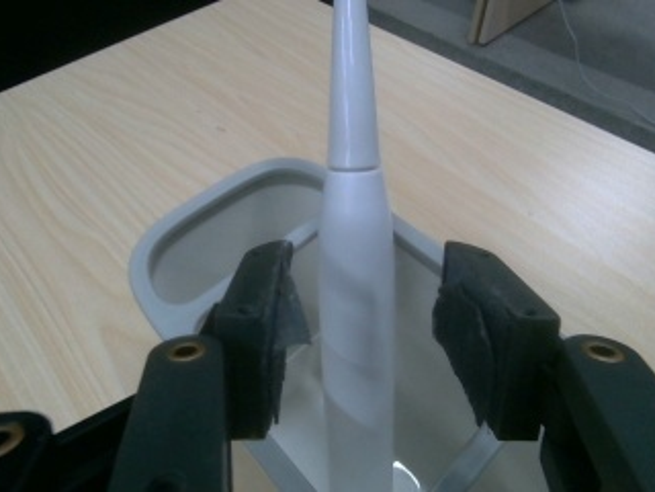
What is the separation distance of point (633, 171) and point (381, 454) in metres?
0.295

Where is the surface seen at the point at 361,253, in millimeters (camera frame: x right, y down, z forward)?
(8, 2, 102)

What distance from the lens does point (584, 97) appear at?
4.751 ft

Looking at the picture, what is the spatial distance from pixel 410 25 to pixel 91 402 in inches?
72.37

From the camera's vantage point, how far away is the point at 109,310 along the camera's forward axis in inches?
9.92

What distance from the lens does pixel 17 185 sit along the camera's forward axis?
31.3 centimetres

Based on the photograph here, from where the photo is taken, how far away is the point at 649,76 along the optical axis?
1.502 m

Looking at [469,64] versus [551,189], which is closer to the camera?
[551,189]

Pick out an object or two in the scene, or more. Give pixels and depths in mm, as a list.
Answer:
- toothbrush [355, 298]: 106 mm

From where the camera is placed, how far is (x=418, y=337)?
0.503ft

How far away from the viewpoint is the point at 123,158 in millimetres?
327

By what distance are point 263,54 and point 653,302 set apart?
356mm

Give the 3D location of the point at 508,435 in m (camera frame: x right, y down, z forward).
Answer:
(0.031, 0.032, 0.076)

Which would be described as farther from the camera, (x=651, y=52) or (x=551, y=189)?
(x=651, y=52)

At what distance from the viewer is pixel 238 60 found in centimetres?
40.3

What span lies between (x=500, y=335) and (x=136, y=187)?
290 mm

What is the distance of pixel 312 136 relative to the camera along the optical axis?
0.336m

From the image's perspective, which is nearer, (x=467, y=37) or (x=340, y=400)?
(x=340, y=400)
